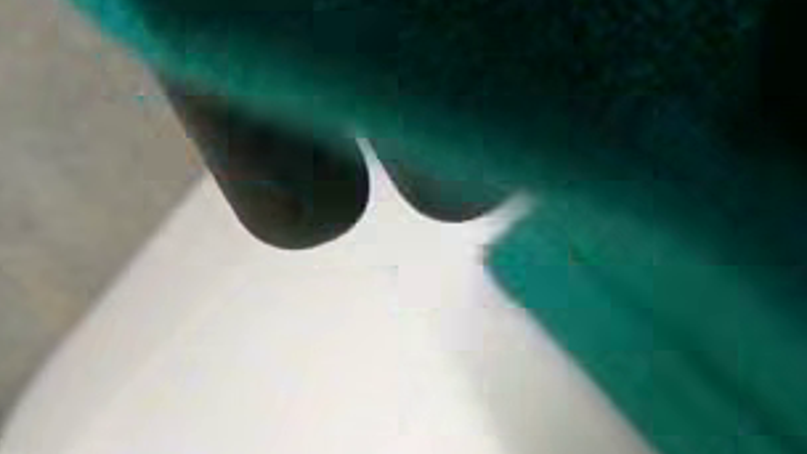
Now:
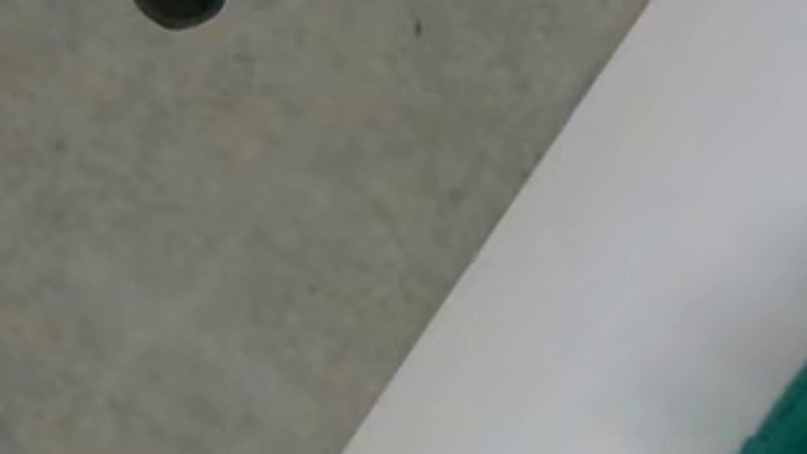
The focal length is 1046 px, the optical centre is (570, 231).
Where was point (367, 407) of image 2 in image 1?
[157, 224]
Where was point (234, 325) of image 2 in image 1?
[19, 123]
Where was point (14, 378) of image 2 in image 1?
out of view
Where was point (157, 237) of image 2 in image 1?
out of view
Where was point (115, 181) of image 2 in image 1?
out of view
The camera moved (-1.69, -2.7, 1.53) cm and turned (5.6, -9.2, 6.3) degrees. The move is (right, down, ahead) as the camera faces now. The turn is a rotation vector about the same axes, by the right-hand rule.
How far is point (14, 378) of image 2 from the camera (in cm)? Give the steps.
In image 1: out of view, so can't triangulate
Depth ≈ 56.1 cm
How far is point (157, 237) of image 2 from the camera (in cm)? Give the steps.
In image 1: out of view, so can't triangulate
Depth ≈ 56.6 cm
